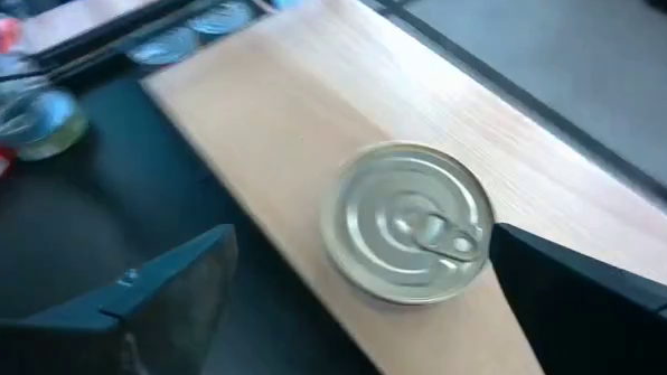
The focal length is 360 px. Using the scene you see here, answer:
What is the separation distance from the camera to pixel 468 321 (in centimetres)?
19.6

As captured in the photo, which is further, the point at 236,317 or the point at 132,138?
the point at 132,138

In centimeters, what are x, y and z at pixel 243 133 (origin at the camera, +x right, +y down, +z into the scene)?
(-6.4, -3.8, 26.0)

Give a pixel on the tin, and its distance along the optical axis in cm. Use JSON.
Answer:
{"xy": [406, 224], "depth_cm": 22.2}

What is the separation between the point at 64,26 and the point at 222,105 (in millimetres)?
454

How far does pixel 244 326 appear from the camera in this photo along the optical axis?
1.098ft

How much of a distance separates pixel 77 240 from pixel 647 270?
0.48m

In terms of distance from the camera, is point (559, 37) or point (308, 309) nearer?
point (308, 309)

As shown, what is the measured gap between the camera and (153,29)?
504 millimetres

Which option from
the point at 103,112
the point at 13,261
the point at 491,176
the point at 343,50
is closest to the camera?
the point at 491,176

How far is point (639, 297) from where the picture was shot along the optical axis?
0.06 metres

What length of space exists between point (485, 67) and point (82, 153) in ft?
5.53

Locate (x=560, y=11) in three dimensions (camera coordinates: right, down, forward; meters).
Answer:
(1.186, -0.918, 1.854)

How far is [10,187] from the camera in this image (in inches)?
16.21

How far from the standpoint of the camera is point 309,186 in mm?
238

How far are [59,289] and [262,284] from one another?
0.20 metres

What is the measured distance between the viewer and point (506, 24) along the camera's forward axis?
181.5 cm

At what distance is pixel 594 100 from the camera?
1.57 m
